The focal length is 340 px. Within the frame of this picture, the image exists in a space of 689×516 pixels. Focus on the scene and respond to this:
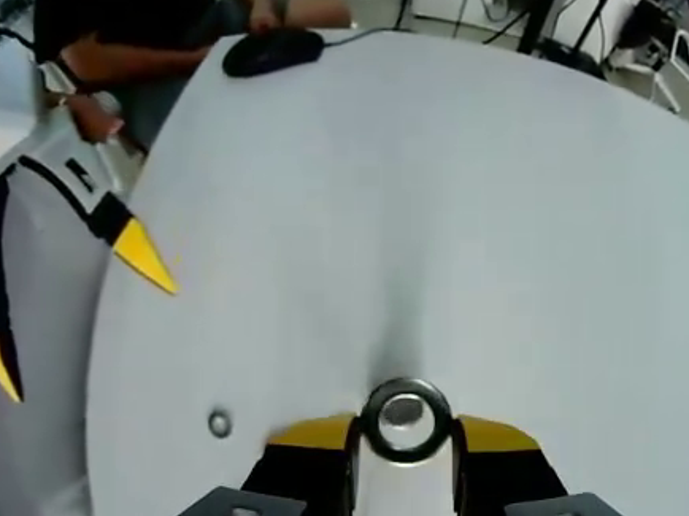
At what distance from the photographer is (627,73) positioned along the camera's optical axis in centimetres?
129.5

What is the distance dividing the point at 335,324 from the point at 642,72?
244.8 centimetres

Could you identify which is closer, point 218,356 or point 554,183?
point 218,356

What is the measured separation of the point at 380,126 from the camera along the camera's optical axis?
27.4 cm

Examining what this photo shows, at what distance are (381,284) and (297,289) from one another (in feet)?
0.19

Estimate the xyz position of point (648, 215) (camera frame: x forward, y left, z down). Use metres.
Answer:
(0.228, -0.293, -0.047)

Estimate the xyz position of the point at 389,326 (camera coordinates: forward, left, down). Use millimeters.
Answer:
(213, -29, 44)

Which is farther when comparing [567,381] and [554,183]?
[554,183]

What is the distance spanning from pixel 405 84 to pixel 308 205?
0.520 ft

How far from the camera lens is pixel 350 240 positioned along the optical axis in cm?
23.7

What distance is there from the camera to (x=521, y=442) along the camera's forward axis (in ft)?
0.24

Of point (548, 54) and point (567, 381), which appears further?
point (548, 54)

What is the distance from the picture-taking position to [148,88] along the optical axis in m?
0.62

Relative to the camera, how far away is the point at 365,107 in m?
0.28

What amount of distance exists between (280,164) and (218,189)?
0.06m

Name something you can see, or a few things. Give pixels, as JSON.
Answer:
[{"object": "washer", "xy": [407, 419]}]

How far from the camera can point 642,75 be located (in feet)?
4.18

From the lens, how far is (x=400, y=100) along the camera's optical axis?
28.4cm
